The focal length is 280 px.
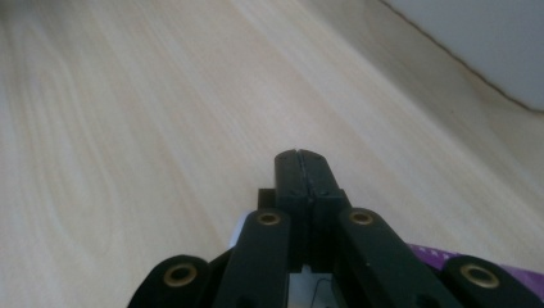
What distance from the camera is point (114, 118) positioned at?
15.4cm

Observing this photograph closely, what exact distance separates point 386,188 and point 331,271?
0.204ft

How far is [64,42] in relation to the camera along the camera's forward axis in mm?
181

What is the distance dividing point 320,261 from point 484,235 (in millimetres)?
83

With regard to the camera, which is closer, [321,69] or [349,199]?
[349,199]

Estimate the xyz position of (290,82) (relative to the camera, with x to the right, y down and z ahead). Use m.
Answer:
(0.010, -0.039, 0.153)

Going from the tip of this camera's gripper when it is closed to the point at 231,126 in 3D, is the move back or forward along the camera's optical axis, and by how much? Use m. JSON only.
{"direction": "forward", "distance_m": 0.033}

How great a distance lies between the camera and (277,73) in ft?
0.510

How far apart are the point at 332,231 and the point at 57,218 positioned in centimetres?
13.5

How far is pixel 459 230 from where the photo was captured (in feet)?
0.382

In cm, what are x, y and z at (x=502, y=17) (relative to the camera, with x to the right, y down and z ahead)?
(9.7, -5.8, 11.7)

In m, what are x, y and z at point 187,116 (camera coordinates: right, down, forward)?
(-0.045, -0.020, 0.150)

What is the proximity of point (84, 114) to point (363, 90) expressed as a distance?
0.510ft

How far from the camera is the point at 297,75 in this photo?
0.506 ft

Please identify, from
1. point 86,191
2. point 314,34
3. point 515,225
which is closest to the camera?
point 515,225

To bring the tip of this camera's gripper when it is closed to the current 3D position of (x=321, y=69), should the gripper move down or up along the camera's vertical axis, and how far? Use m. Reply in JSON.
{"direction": "up", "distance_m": 0.053}

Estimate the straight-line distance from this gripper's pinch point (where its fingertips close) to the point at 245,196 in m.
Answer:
0.030

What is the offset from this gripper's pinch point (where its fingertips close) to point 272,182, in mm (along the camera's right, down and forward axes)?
(-8, 7, 19)

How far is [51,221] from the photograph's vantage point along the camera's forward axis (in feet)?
0.440

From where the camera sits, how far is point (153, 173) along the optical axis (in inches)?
5.47

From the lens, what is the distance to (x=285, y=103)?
0.148 m

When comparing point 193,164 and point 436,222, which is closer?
point 436,222

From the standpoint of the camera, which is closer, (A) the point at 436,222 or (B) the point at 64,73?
(A) the point at 436,222

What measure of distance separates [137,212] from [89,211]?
0.025 meters

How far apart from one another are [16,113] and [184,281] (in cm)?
17.6

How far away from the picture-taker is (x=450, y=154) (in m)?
0.129

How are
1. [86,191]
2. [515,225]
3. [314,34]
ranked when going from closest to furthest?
[515,225]
[86,191]
[314,34]
